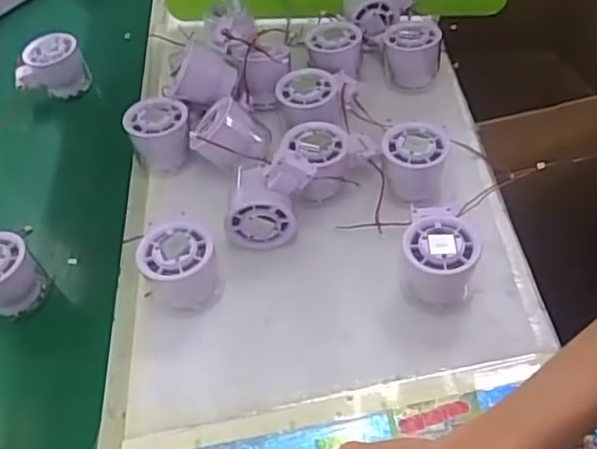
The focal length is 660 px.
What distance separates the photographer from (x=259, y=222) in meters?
0.55

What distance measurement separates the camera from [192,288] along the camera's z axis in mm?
543

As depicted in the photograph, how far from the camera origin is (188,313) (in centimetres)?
53.6

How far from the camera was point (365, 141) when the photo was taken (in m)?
0.60

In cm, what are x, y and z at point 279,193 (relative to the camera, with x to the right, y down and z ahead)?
(-1.5, -2.6, 54.3)

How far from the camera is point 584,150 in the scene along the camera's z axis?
0.87m

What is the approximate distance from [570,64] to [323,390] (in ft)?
3.15

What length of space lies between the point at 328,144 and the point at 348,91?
0.10 metres

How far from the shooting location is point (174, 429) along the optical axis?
472 millimetres

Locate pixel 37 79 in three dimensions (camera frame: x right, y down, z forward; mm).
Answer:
(-288, -160, 750)

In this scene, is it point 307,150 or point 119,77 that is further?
point 119,77

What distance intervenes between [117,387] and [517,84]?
3.153 feet

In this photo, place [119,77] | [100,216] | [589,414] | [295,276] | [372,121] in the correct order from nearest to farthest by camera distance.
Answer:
1. [589,414]
2. [295,276]
3. [372,121]
4. [100,216]
5. [119,77]

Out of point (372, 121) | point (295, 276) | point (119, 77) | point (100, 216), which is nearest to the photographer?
point (295, 276)

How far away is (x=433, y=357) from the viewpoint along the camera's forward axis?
487 millimetres

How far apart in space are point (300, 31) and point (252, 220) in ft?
1.04

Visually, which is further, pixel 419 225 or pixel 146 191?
pixel 146 191

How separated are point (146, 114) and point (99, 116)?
0.21 metres

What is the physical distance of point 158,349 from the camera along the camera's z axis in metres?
0.52

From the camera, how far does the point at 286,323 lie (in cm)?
52.8

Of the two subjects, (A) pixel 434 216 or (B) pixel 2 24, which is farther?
(B) pixel 2 24

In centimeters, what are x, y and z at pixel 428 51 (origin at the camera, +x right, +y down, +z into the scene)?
(12.9, -17.1, 64.2)

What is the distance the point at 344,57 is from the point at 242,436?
0.38 meters
